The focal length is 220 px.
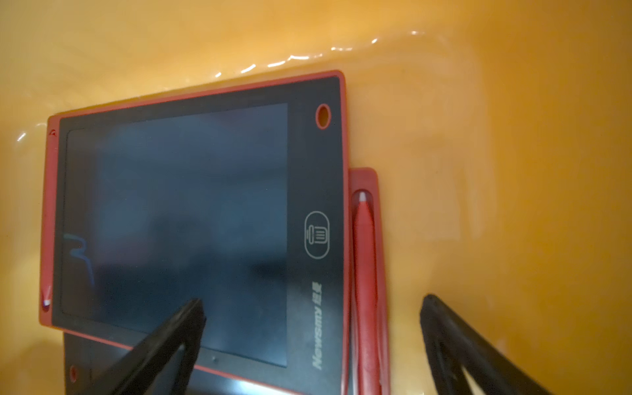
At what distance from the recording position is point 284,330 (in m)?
0.106

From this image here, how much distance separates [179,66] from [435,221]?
0.489 ft

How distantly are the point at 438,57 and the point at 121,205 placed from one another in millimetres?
188

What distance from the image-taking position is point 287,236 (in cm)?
10.7

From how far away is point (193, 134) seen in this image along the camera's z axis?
12.3 centimetres

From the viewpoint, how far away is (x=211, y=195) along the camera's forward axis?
12.0cm

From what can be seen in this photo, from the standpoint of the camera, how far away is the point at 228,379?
0.116m

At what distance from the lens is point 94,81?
0.432 feet

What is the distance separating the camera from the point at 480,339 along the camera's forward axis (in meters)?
0.071

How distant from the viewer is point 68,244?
14.8 cm

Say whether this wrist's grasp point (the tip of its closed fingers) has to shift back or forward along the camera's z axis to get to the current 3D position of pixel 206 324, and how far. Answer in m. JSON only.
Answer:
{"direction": "forward", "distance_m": 0.024}

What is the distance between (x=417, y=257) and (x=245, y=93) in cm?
11.0

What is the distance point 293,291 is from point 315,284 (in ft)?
0.039

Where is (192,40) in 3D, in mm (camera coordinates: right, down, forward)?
(-57, -68, 109)

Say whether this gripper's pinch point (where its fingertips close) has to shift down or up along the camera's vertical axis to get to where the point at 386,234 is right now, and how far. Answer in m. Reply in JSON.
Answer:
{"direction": "up", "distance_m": 0.032}

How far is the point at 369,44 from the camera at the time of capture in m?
0.101

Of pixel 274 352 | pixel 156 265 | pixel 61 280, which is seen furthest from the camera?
pixel 61 280

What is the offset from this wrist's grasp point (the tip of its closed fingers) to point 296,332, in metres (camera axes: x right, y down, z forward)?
(-0.006, 0.012, 0.009)

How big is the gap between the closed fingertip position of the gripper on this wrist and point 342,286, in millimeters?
18

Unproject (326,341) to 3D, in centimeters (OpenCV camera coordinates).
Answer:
(0.8, 6.4, 10.0)

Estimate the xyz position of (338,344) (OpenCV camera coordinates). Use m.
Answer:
(0.013, 0.065, 0.099)

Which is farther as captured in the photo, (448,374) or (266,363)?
(266,363)

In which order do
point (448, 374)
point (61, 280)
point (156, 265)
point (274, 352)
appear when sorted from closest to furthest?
point (448, 374), point (274, 352), point (156, 265), point (61, 280)

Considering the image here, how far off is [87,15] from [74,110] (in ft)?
0.274

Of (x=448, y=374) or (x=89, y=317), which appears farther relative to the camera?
(x=89, y=317)

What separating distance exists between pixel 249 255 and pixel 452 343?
3.55 inches
